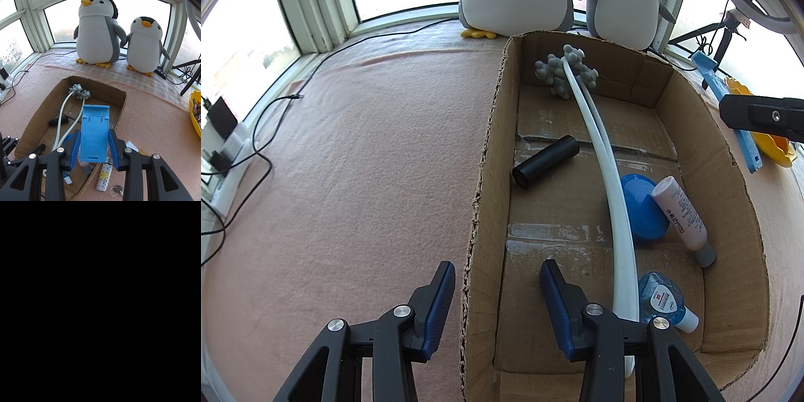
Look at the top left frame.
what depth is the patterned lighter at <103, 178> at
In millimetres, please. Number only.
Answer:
148
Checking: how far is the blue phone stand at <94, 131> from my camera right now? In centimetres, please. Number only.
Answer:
11.5
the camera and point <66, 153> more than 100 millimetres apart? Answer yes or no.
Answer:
no
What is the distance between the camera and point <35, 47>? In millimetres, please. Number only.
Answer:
454
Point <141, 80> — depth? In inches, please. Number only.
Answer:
12.2
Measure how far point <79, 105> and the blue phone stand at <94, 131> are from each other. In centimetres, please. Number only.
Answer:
14.5
